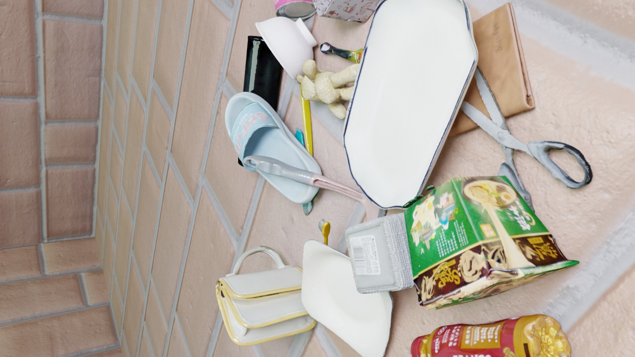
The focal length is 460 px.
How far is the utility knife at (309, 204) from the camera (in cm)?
79.8
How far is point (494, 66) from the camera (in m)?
0.478
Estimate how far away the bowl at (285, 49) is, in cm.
73.7
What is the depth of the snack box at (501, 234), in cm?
44.5
